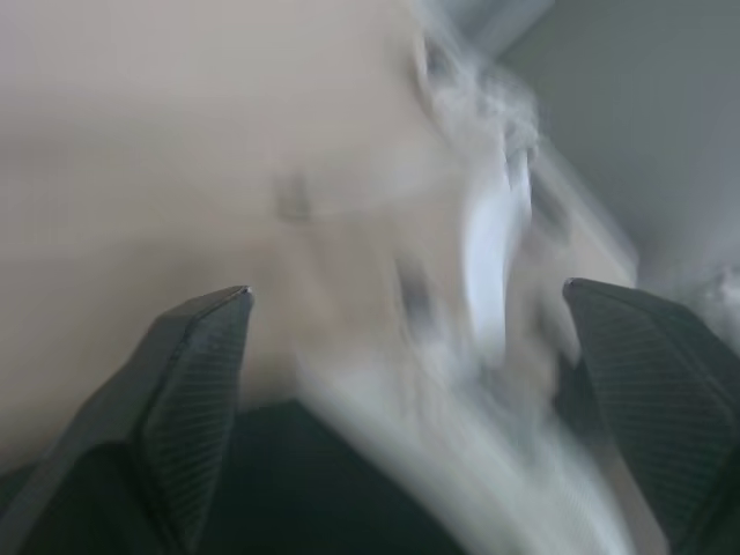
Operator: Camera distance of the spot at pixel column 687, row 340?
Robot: 2.6 inches
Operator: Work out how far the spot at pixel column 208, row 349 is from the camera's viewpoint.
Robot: 3.0 inches
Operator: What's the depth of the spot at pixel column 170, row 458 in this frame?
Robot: 2.4 inches
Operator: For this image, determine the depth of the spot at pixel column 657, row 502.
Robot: 2.7 inches
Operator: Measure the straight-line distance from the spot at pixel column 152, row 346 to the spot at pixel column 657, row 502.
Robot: 3.2 inches
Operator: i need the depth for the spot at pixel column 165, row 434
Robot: 2.4 inches
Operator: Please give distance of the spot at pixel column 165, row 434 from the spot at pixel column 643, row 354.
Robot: 2.8 inches
